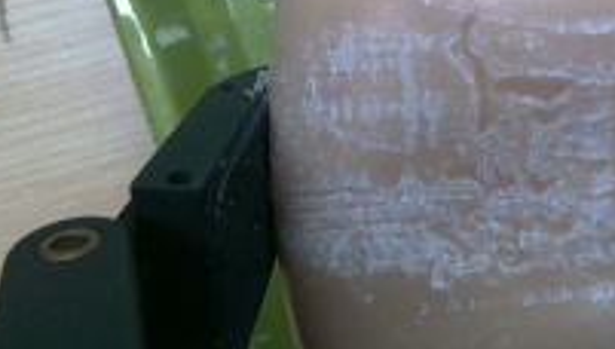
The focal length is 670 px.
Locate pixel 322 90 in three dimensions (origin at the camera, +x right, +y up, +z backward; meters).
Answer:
(0.002, 0.009, -0.073)

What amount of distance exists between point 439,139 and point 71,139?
12.5 cm

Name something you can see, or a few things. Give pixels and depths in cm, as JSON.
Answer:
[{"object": "tan soap bar", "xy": [484, 120], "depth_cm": 6.7}]

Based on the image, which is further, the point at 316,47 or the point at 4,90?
the point at 4,90

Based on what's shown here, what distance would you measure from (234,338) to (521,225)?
0.03 metres

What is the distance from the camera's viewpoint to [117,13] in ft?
0.43

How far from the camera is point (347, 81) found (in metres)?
0.07

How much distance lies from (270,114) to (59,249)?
0.089ft

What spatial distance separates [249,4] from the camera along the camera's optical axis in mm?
153

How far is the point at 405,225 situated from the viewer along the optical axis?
0.238 feet

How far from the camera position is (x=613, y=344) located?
0.07 metres

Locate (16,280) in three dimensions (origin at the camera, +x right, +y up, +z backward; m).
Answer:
(-0.027, -0.010, -0.068)

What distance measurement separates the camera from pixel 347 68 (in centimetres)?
7.1

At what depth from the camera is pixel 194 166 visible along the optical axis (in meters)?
0.07

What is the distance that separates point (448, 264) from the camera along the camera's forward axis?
72 mm

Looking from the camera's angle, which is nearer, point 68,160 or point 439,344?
point 439,344

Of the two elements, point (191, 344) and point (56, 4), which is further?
point (56, 4)

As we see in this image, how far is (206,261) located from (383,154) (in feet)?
0.07
